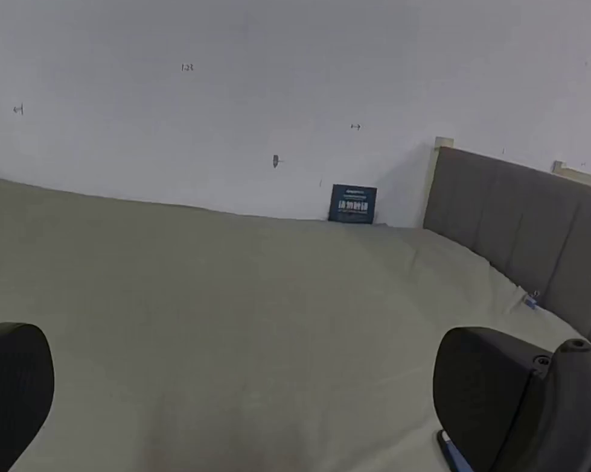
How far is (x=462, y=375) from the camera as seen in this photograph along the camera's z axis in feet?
0.278

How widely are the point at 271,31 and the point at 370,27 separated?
36.4 cm

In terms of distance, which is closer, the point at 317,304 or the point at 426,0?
the point at 317,304

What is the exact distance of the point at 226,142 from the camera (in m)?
1.106

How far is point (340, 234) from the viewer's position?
3.577 feet

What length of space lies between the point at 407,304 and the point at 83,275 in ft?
2.099

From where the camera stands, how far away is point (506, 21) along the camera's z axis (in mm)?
1117

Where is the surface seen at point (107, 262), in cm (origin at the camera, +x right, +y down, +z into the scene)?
(-38.4, 7.0, 64.2)

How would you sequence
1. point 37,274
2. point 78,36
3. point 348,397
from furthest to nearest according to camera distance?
point 78,36
point 37,274
point 348,397

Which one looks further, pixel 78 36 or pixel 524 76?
pixel 524 76

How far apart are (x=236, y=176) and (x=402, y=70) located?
72.5 centimetres

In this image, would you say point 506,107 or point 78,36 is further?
point 506,107

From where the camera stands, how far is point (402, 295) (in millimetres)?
725

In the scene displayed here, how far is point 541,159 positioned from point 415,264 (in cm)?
109.3

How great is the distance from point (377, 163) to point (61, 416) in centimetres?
119.3

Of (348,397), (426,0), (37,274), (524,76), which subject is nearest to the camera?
(348,397)

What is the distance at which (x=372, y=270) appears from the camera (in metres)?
0.837

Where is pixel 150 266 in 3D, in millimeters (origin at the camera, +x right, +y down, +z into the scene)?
(-297, 72, 675)

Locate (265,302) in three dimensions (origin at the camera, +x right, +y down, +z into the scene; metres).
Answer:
(-0.054, 0.126, 0.642)

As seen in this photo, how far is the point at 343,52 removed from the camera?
3.494 feet

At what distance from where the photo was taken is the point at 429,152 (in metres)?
1.258

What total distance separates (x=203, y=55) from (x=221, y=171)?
1.318 feet

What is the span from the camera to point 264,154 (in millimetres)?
1146
